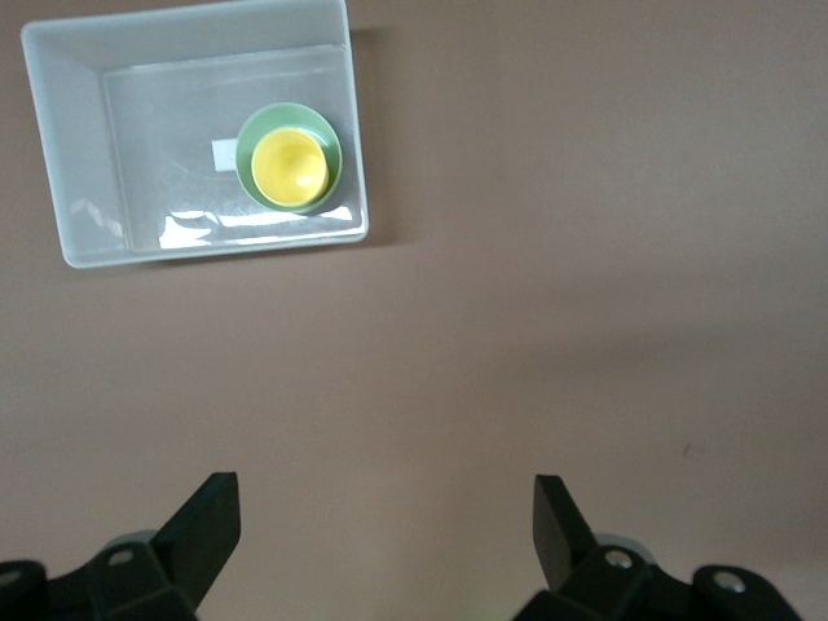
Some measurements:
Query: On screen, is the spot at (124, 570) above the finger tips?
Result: No.
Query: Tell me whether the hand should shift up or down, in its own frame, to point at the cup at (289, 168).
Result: Move up.
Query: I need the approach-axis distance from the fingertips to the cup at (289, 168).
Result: Approx. 0.380 m.
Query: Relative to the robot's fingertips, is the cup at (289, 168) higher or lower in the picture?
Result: In the picture, the cup at (289, 168) appears higher than the robot's fingertips.
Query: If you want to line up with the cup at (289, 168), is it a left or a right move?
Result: Hmm, left.
